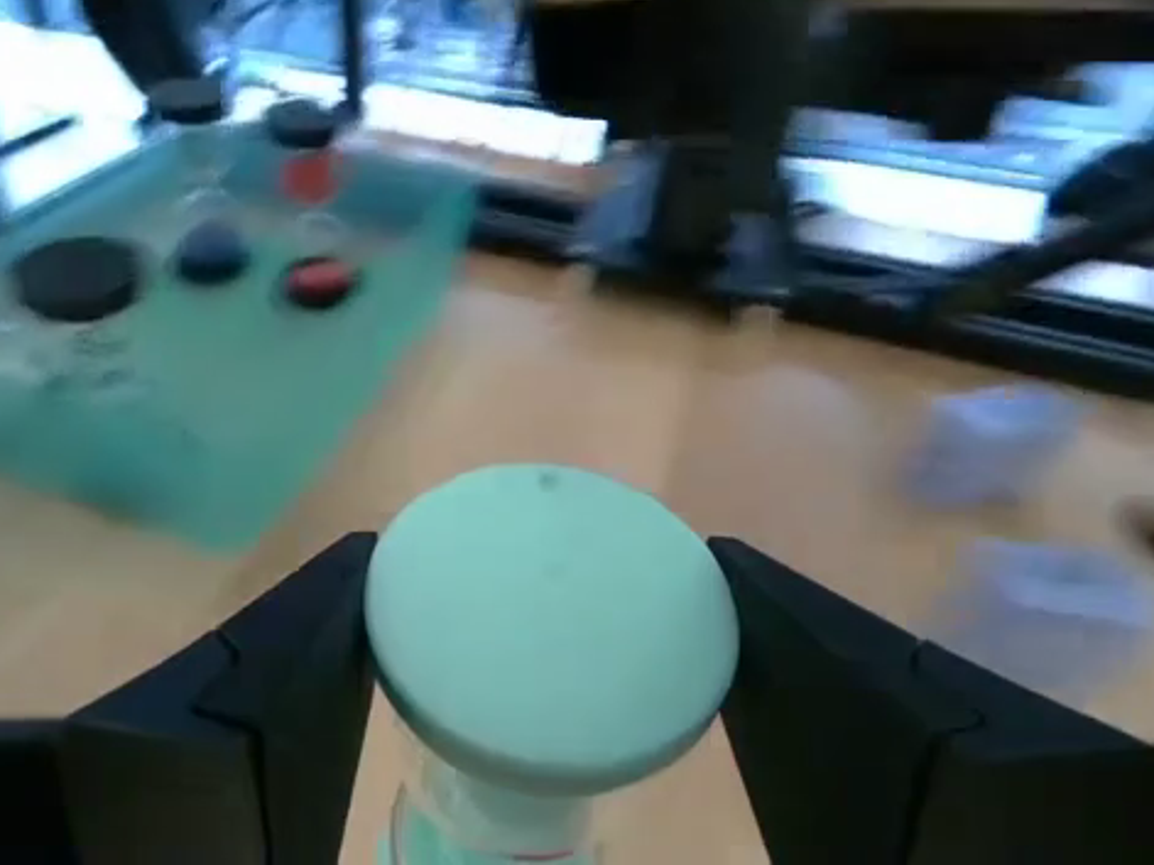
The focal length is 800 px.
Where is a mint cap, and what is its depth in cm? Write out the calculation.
Location: (547, 626)
Edges: (368, 628), (736, 628)
Size in the image = 736 - 368 = 368 px
Real size ~ 4.2 cm
Depth = focal length * real size / size in the image = 800 * 4.2 / 368 = 9.1 cm
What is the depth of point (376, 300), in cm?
35.1
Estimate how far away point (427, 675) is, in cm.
8.4
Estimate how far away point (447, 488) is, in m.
0.104
